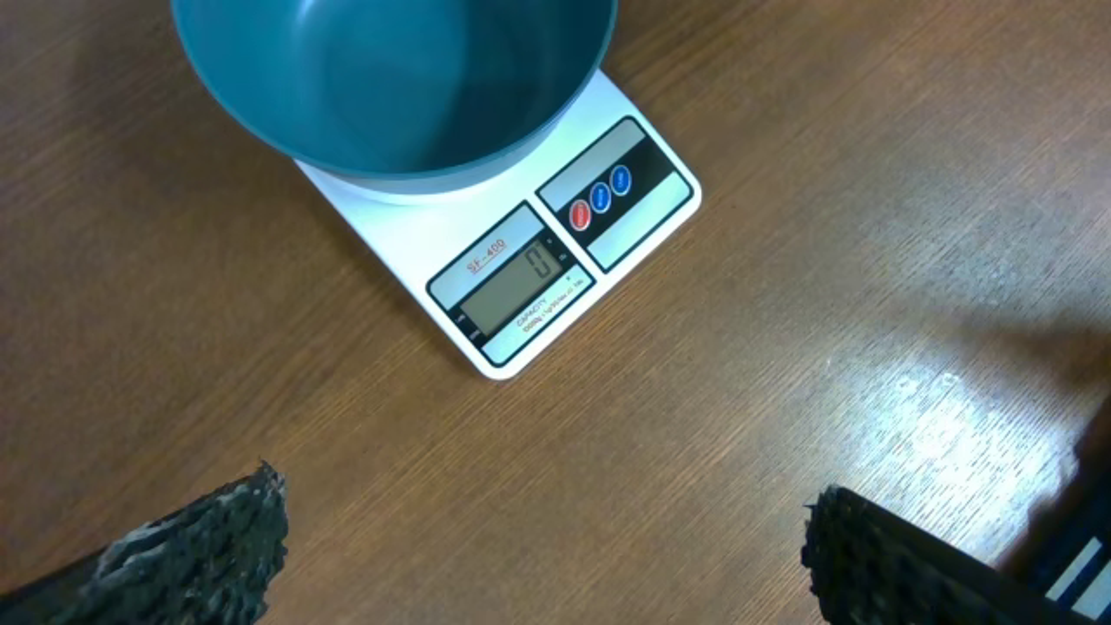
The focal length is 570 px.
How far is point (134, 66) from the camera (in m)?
0.307
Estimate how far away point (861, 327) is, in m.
0.315
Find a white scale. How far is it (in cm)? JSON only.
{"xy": [511, 254], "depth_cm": 28.5}
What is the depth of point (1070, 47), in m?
0.353
